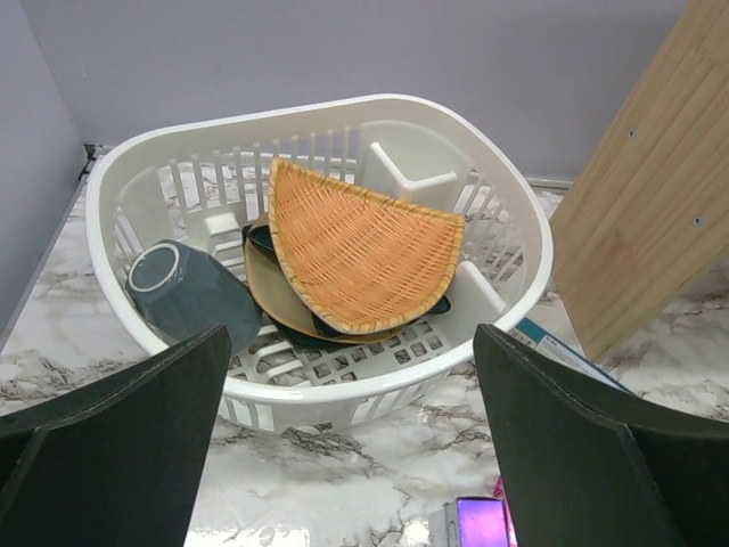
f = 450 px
### From the camera's view, does putting your hand on the right side of the orange woven wedge and pushing move the orange woven wedge toward the dark teal cup?
Yes

### Compared with the orange woven wedge, which side edge of the frame is the dark teal cup closer to, right or left?
Left

